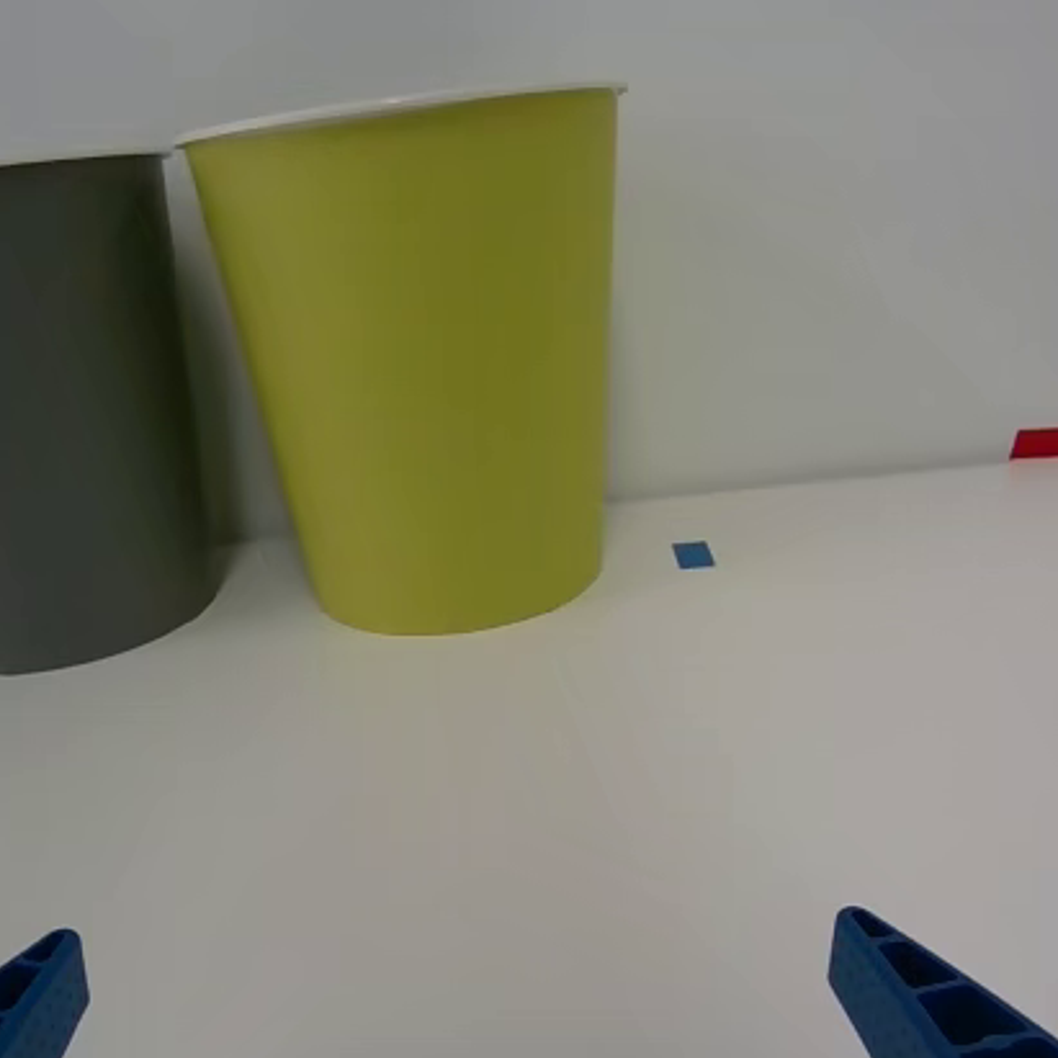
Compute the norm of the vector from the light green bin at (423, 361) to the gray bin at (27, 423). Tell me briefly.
Somewhere around 182 mm.
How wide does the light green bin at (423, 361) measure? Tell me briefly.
The light green bin at (423, 361): about 168 mm.
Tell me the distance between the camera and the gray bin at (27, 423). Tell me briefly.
Roughly 450 mm from the viewpoint.
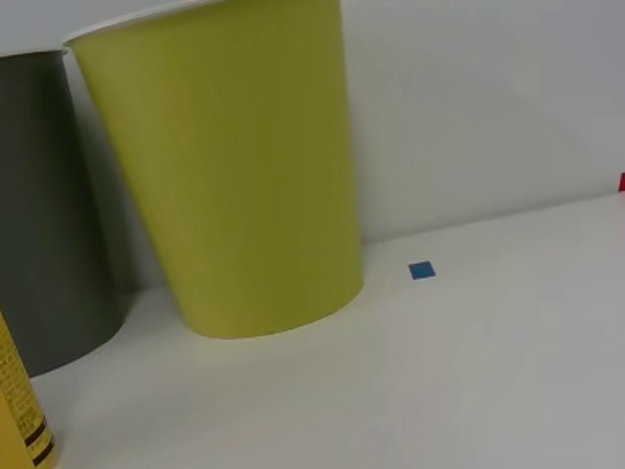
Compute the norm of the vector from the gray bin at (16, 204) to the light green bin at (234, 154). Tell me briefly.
Somewhere around 166 mm.
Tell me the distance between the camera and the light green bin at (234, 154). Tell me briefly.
Roughly 416 mm from the viewpoint.
